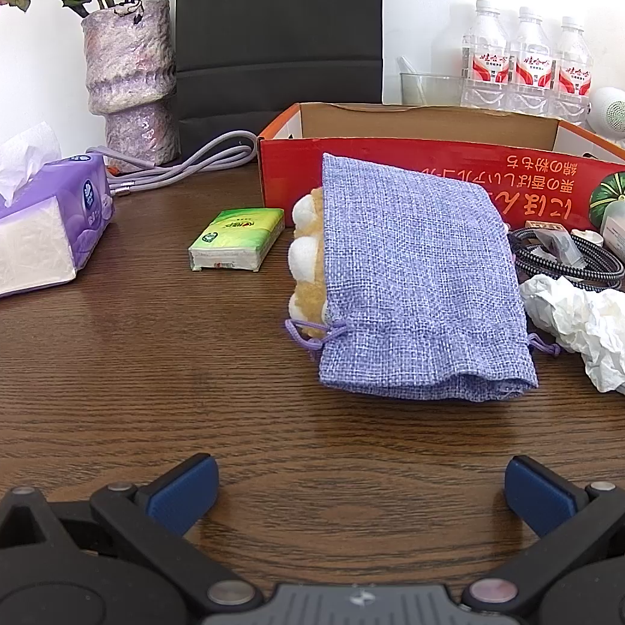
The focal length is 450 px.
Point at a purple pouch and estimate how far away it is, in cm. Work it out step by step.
Position in the image: (417, 276)
Opposite edges: (292, 274), (517, 282)
Size in the image = √((517 - 292)² + (282 - 274)²) = 225 px
Physical size ≈ 10.1 cm
Depth = focal length × physical size / size in the image = 450 × 10.1 / 225 = 20.2 cm
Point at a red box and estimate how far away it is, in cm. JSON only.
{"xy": [456, 167], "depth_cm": 29.8}
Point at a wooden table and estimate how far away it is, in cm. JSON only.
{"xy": [125, 369], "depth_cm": 20.0}
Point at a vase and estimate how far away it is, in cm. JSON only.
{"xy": [131, 81], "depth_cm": 43.0}
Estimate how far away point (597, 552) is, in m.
0.071
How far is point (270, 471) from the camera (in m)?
0.157
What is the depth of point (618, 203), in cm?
30.2
